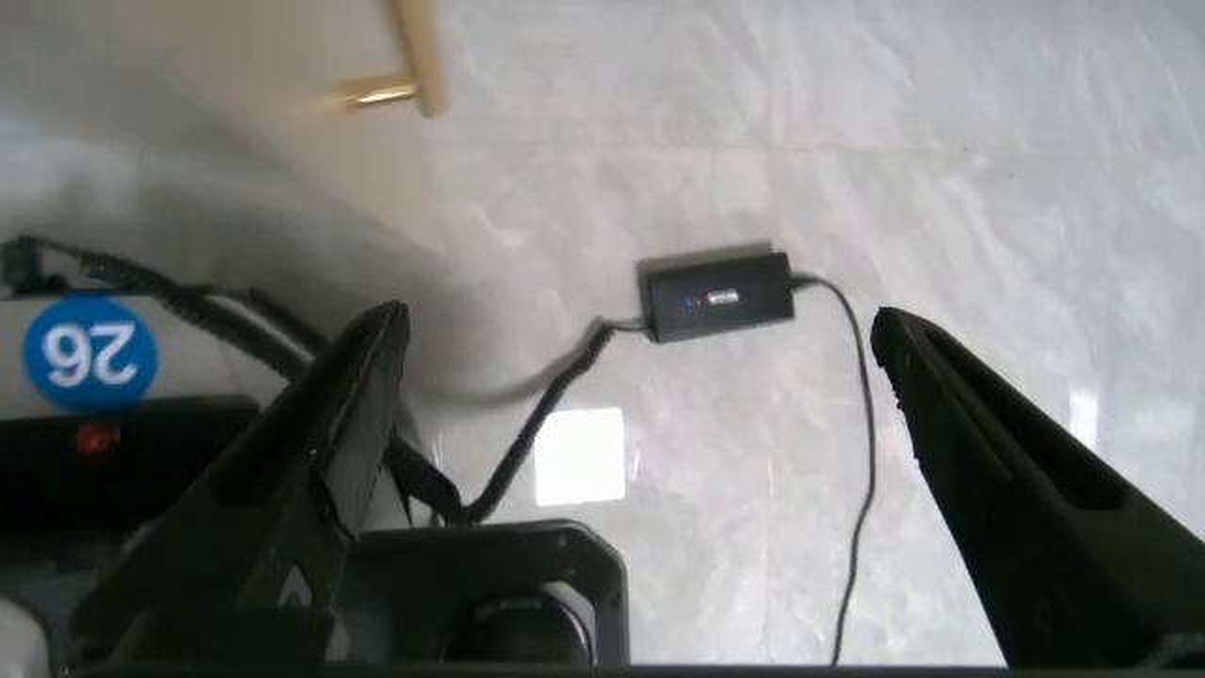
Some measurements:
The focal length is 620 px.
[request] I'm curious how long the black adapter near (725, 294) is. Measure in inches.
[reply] Around 8.1 inches, longest side.
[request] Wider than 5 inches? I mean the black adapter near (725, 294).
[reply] no
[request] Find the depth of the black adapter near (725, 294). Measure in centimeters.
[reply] Looks like 82.0 centimeters.
